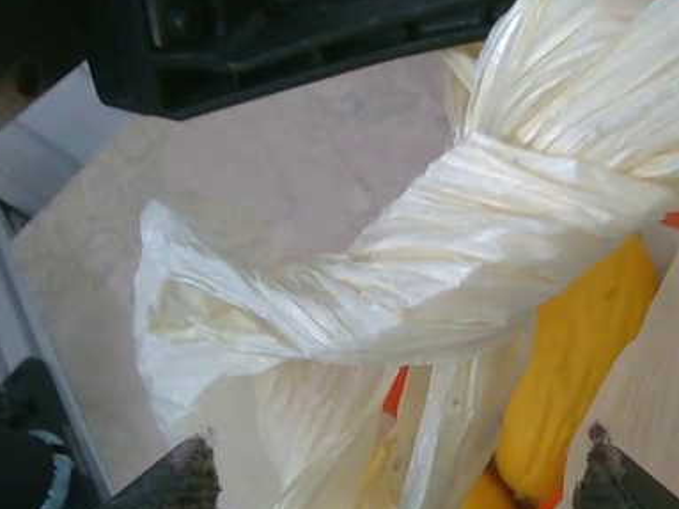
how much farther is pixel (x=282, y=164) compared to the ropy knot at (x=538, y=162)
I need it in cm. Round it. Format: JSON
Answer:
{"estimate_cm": 39}
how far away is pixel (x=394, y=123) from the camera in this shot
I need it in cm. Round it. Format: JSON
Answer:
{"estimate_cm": 45}
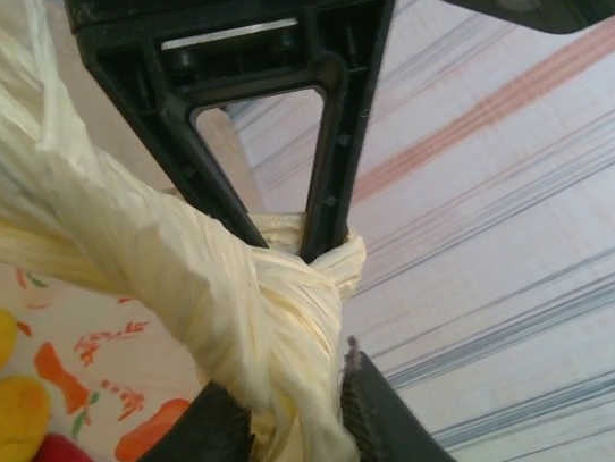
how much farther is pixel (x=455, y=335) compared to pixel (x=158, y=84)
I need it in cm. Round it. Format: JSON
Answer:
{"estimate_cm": 48}
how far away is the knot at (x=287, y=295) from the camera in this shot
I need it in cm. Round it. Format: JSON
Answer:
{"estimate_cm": 9}
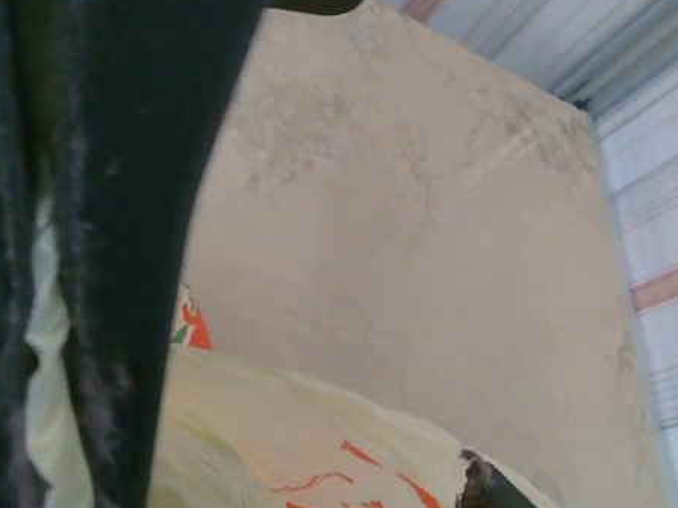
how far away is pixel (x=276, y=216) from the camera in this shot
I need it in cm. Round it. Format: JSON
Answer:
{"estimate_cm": 43}
